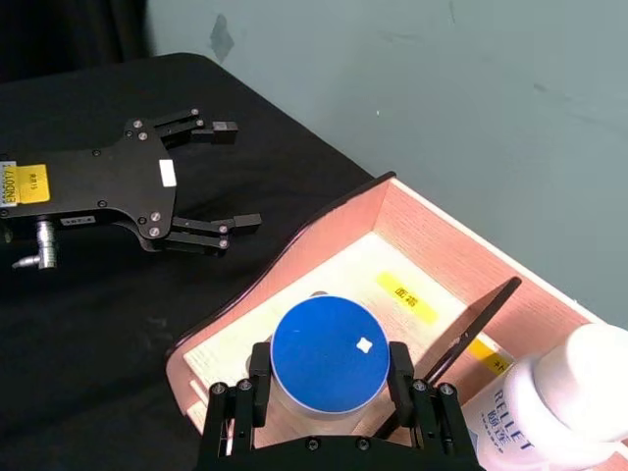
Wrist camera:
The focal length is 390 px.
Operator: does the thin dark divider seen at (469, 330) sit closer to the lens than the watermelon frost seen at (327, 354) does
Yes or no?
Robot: No
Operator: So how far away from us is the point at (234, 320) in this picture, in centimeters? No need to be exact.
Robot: 24 cm
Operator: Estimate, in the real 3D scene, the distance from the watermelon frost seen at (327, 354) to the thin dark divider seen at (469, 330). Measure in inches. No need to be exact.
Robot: 4 in
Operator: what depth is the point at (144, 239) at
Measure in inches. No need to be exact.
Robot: 9 in
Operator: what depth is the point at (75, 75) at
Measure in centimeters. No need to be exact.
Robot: 58 cm
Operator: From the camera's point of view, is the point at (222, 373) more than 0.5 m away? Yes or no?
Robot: No
